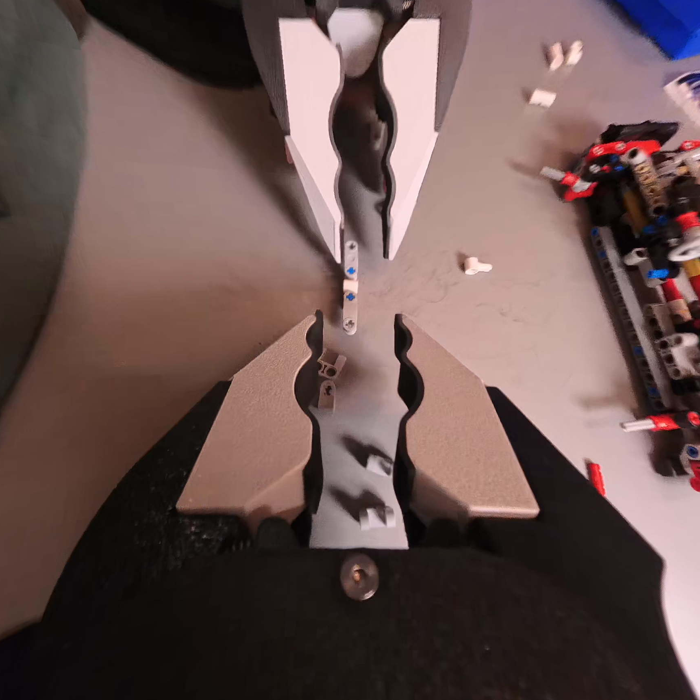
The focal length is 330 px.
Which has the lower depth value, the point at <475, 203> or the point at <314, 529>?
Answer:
The point at <314, 529>.
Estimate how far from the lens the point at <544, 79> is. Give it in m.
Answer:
Around 0.255 metres.
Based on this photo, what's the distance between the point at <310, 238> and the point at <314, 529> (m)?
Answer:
Around 0.165 metres.
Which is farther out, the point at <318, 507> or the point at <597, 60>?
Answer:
The point at <597, 60>.
